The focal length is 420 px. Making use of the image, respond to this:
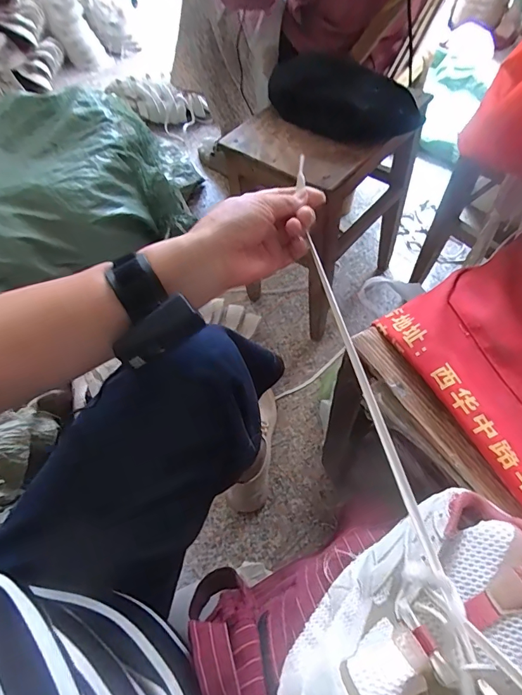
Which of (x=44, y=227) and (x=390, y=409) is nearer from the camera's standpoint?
(x=390, y=409)

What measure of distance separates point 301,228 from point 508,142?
27.3 centimetres

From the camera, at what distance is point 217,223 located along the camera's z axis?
0.35 m

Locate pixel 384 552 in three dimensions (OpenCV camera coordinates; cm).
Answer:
(9.8, 16.3, 33.2)

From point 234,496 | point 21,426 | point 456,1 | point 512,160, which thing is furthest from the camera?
point 456,1

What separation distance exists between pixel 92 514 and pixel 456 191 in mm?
773

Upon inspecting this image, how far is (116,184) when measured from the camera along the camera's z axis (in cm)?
94.4

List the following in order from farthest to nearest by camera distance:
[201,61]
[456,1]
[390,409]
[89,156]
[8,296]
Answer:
[456,1] > [201,61] > [89,156] > [390,409] > [8,296]

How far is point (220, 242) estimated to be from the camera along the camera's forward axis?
347 mm

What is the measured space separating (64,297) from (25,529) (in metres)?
0.22

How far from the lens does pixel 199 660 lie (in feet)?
1.06

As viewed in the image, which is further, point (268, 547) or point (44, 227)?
point (44, 227)

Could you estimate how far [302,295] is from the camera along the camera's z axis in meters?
1.06

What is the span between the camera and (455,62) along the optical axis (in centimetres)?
147.5

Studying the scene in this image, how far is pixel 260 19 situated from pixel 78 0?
1286 millimetres

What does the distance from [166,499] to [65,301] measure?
0.671ft

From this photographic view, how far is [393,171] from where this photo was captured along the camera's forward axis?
85.0 centimetres

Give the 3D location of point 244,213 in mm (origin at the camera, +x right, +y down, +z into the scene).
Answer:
(-14, -114, 357)

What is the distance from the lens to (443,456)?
0.37 m

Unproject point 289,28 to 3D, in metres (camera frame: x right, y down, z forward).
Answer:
(0.061, -0.673, 0.885)

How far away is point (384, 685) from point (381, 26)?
3.224 ft

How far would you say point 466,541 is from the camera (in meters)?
0.30

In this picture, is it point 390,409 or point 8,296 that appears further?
point 390,409
